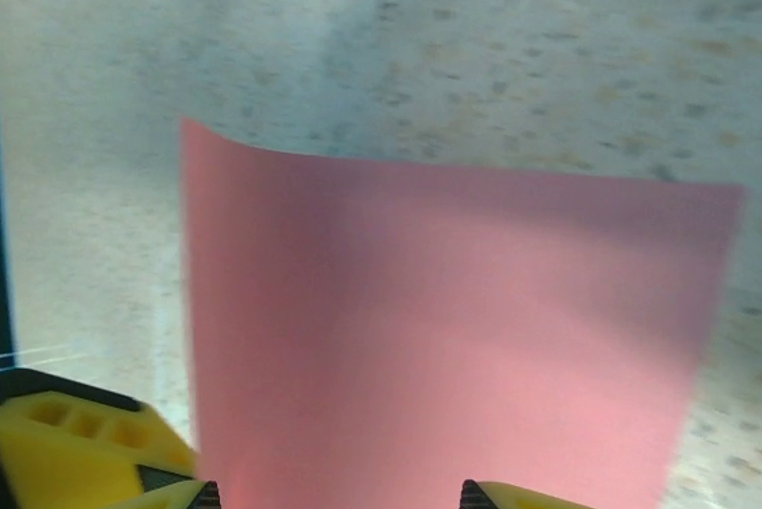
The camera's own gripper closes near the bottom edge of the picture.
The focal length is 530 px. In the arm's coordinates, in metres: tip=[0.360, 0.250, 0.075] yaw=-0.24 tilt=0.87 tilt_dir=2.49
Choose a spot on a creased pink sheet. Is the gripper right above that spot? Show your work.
Creased pink sheet: at (413, 331)
Going straight down, the gripper lands at: (527, 416)
Error right in the picture ≈ -0.037 m
Error up in the picture ≈ 0.018 m
Picture right, in the arm's axes = (cos(yaw), sin(yaw)) = (cos(-0.24), sin(-0.24)) = (0.971, -0.238)
Picture up, in the arm's axes = (-sin(yaw), cos(yaw)) = (0.238, 0.971)
Move = error right × picture right + error up × picture up = -0.037 × (0.971, -0.238) + 0.018 × (0.238, 0.971) = (-0.032, 0.026) m
Goal = tip + move = (0.360, 0.250) + (-0.032, 0.026) = (0.328, 0.276) m
Distance to move = √((-0.032)² + 0.026²) = 0.041 m
Lined up (within 0.02 m)? 0.041 ≥ 0.02, so no
